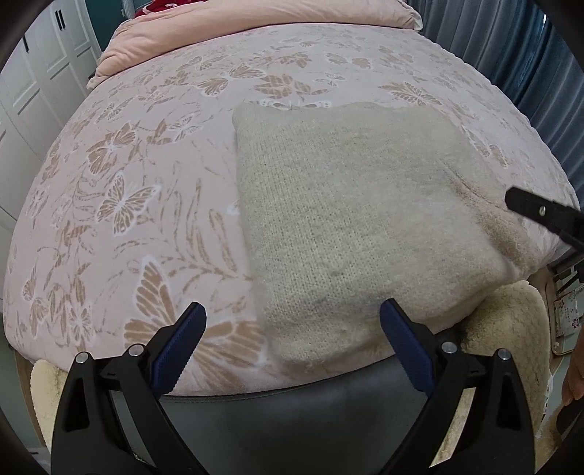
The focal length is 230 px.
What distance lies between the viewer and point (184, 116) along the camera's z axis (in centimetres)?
30.7

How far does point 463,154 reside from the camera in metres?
0.163

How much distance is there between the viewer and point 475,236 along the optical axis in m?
0.127

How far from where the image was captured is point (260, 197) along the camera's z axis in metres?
0.151

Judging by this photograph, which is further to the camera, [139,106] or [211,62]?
[211,62]

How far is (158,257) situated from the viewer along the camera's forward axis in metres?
0.197

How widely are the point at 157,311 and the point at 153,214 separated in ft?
0.367

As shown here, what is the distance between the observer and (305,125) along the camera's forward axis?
0.574ft

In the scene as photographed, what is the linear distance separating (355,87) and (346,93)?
3.6cm

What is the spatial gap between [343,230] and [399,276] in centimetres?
4.2

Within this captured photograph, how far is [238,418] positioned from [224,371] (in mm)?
58

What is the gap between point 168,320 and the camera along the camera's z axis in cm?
17.1

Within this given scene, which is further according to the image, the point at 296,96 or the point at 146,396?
the point at 296,96

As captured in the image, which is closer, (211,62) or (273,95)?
(273,95)

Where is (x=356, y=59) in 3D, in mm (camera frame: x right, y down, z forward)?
(165, -453, 419)

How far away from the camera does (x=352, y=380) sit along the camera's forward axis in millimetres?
178

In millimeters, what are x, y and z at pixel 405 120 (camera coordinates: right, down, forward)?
(112, -116, 179)

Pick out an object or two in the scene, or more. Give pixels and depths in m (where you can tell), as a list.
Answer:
- beige knitted garment [347, 205]: 0.137 m
- cream fluffy rug [511, 329]
- bedspread [146, 183]: 0.244 m
